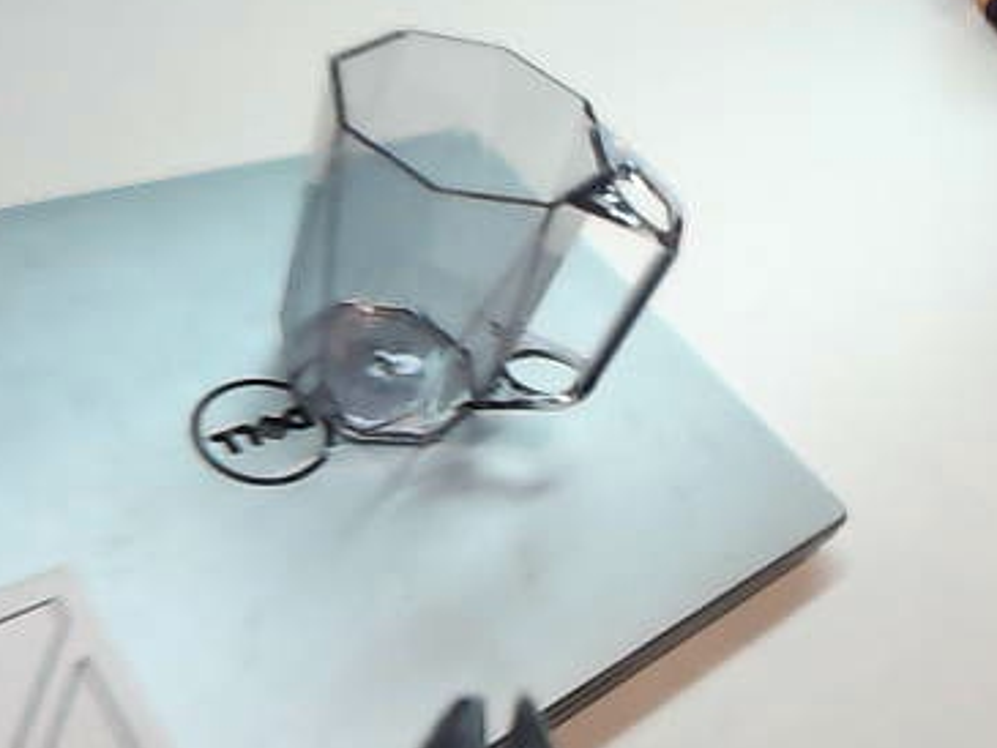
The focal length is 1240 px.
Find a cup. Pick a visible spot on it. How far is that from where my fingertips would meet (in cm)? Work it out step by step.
Where the fingertips would meet: at (494, 745), depth: about 9.5 cm
Cup: at (493, 151), depth: about 37.4 cm
Ahead = object depth - fingertip depth = 37.4 - 9.5 = 27.9 cm
Right of the fingertips: about -2.8 cm
Down from the fingertips: about -6.7 cm
Straight-line distance = sqrt(ahead^2 + right^2 + down^2) = sqrt(27.9^2 + (-2.8)^2 + (-6.7)^2) = 28.8 cm
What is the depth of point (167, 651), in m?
0.30
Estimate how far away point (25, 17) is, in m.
0.51
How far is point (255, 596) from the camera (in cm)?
32.1
